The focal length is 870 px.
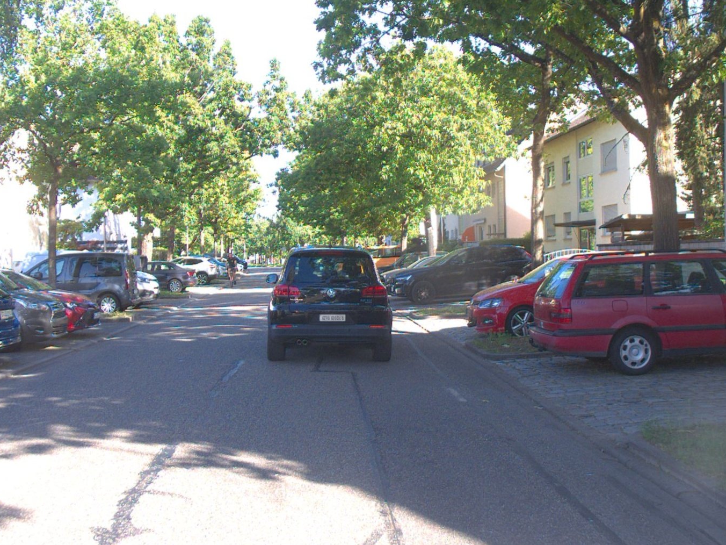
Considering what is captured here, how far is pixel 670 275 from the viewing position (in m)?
11.1

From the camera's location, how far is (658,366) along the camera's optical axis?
36.4 ft

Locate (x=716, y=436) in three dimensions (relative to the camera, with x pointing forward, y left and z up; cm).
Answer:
(720, -290, -128)

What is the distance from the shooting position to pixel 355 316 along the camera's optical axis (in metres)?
11.8

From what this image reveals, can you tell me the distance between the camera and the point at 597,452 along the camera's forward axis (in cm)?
747

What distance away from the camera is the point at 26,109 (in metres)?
20.7

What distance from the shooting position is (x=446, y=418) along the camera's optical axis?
882 centimetres

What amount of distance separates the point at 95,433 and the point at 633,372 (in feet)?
21.5

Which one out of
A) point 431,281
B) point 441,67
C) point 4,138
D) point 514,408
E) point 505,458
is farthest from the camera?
point 441,67

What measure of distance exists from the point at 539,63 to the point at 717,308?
12253 millimetres

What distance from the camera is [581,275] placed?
1113 cm

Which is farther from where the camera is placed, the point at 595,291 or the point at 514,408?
the point at 595,291

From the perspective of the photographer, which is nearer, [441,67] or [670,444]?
[670,444]

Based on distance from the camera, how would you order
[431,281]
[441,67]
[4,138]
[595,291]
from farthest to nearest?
[441,67], [431,281], [4,138], [595,291]

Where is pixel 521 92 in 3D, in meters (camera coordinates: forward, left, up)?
(23.21, -4.23, 4.58)

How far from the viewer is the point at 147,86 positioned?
24.3m

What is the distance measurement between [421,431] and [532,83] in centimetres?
1724

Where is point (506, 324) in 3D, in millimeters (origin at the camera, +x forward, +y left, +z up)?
(15715, -2581, -885)

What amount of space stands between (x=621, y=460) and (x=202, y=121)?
1421 inches

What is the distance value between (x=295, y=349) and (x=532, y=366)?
337 cm

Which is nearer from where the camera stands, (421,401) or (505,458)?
(505,458)

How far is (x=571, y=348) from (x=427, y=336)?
6886 mm

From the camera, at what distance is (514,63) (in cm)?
2341
